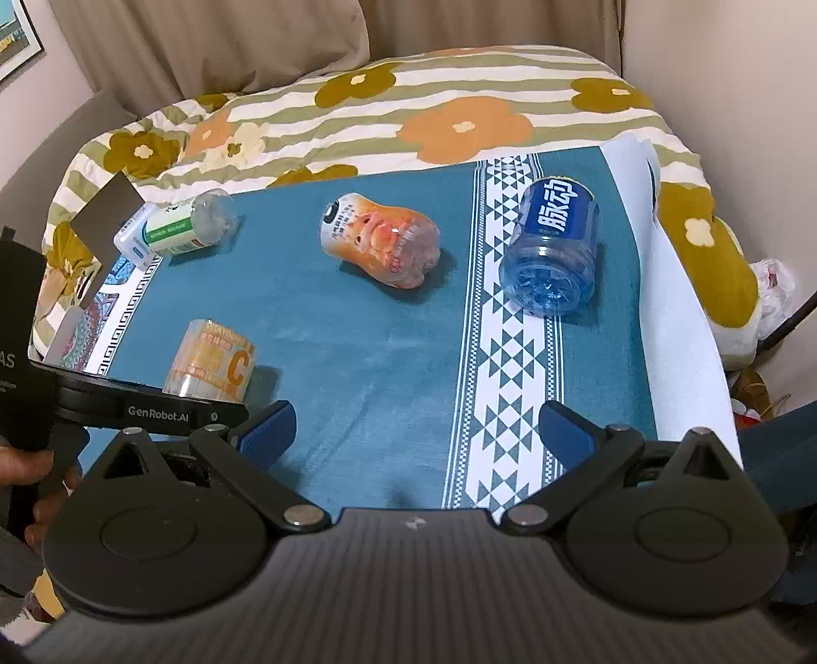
Operator: If a hand at the photo's centre retreats from the blue cup located at (554,245), does it go right or left?
Robot: left
Operator: For someone facing the camera, would it be right to tell them the orange cat-print cup located at (381,240) is on their left compared to the blue cup located at (554,245)?
Robot: no
